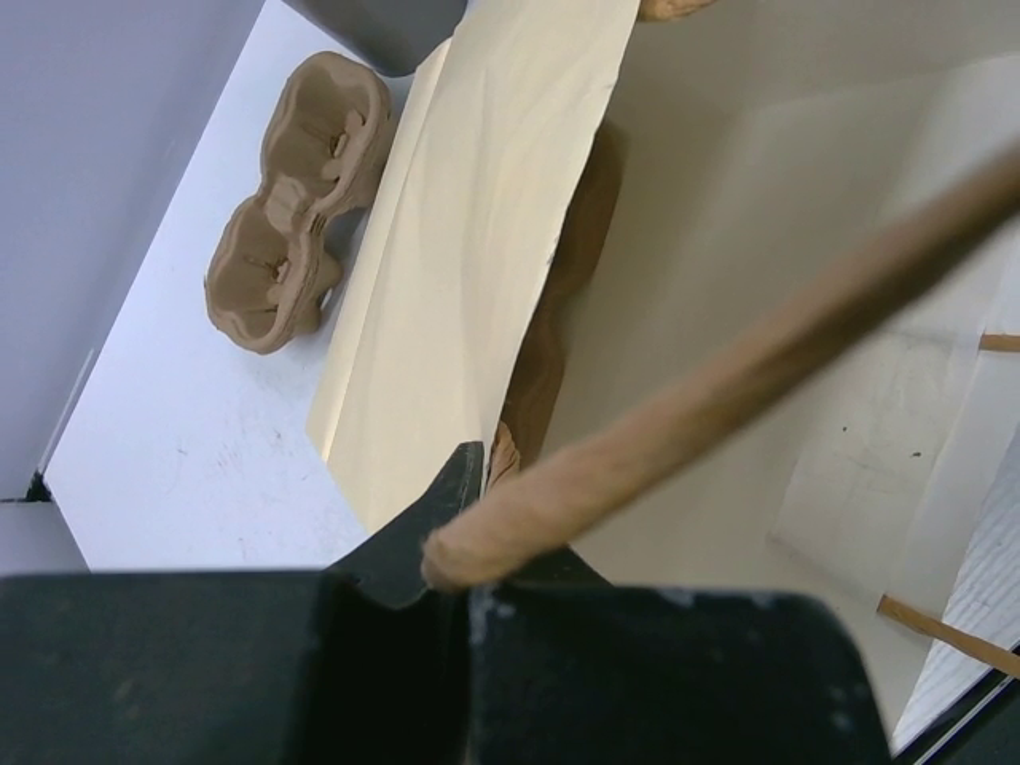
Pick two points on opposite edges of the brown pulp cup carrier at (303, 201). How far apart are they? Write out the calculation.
Real size ≈ 21.0 cm
Edges: (244, 346), (361, 65)
Size in the image = sqrt((361 - 244)^2 + (346 - 65)^2) = 304 px
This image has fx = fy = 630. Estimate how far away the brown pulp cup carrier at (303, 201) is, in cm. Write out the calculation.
Depth = focal length * real size / size in the image = 630 * 21.0 / 304 = 43.5 cm
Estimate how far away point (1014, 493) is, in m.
0.26
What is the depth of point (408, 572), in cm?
7.7
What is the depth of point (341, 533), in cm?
45.9
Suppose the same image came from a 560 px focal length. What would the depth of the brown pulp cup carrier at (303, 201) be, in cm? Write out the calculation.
Depth = focal length * real size / size in the image = 560 * 21.0 / 304 = 38.7 cm
